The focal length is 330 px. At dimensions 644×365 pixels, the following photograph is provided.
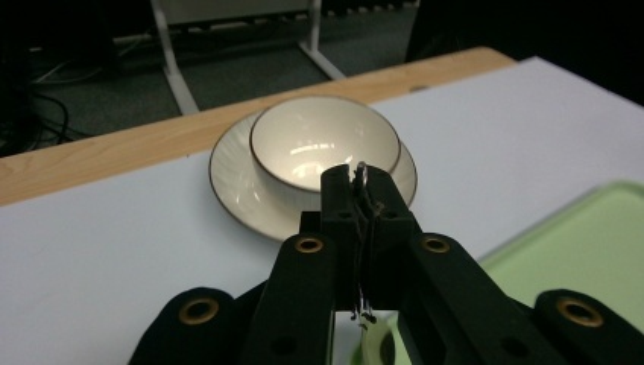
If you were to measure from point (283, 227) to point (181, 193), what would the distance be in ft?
0.337

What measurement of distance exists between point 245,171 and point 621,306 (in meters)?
0.324

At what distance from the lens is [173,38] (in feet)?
6.069

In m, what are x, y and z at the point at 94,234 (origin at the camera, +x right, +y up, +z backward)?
(-0.181, -0.041, -0.260)

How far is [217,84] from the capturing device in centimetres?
158.5

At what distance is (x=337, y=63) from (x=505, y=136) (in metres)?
1.526

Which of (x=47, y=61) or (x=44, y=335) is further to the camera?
(x=47, y=61)

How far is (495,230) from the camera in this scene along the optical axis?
11.69 inches

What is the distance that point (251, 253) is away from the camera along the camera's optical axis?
261mm

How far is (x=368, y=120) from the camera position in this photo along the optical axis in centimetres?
28.3

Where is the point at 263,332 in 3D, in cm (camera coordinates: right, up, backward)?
(-0.9, -2.3, -5.1)

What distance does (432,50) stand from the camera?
1.482 meters

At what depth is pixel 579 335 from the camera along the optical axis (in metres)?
0.052

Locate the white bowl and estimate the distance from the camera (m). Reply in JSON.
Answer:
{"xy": [324, 145], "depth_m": 0.298}

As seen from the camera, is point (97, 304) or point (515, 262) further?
point (515, 262)

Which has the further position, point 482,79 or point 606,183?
point 482,79

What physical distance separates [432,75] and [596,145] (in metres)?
0.244

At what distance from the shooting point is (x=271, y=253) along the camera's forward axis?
262mm
